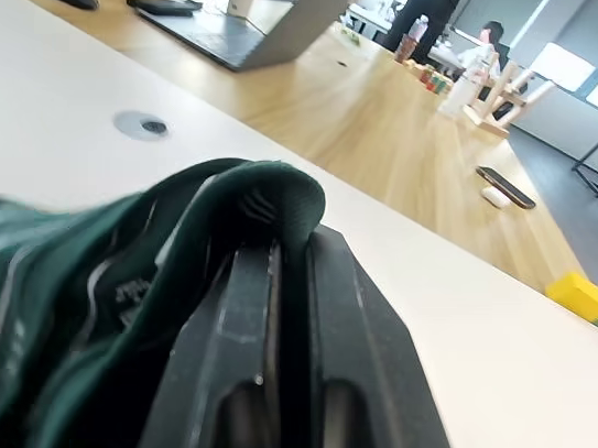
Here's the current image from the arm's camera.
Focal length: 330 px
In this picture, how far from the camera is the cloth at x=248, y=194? Approximately 7.7 centimeters.
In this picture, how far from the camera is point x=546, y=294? Approximately 52.0 centimeters.
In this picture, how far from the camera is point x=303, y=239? Approximately 8.0 centimeters.
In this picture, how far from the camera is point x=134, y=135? Approximately 34.2 centimeters.
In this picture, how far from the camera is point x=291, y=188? Approximately 7.7 centimeters.
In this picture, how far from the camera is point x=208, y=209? Approximately 7.5 centimeters.
